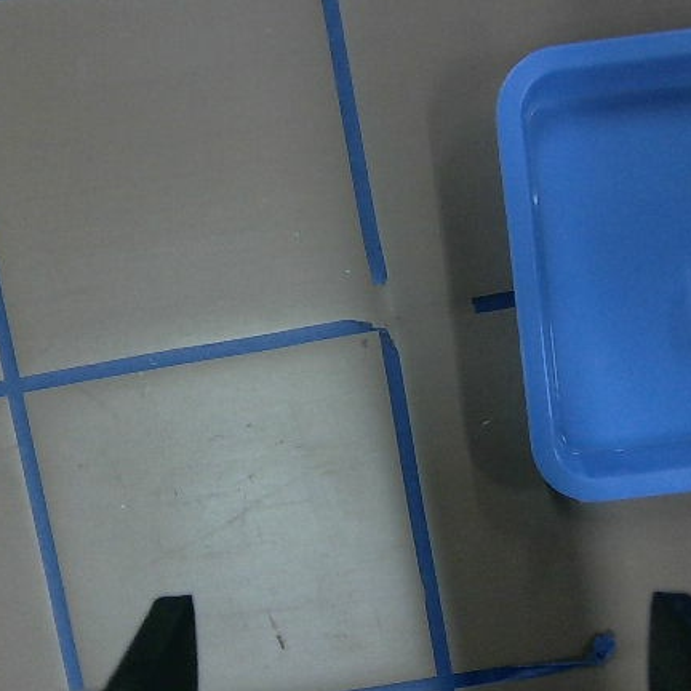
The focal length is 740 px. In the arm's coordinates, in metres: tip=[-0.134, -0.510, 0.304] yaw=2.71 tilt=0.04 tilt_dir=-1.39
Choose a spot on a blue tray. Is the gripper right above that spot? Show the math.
Blue tray: pixel (661, 152)
Going straight down, the gripper lands at: (399, 388)
Gap right in the image ≈ 0.163 m
Gap up in the image ≈ 0.145 m
Image right, in the arm's axes = (cos(yaw), sin(yaw)) = (cos(2.71), sin(2.71)) = (-0.908, 0.418)
Image up, in the arm's axes = (-sin(yaw), cos(yaw)) = (-0.418, -0.908)
Move = gap right * image right + gap up * image up = 0.163 * (-0.908, 0.418) + 0.145 * (-0.418, -0.908) = (-0.209, -0.064) m
Goal = tip + move = (-0.134, -0.510) + (-0.209, -0.064) = (-0.343, -0.574) m
Distance to move = sqrt((-0.209)^2 + (-0.064)^2) = 0.219 m
Lined up (within 0.02 m)? 0.219 >= 0.02, so no
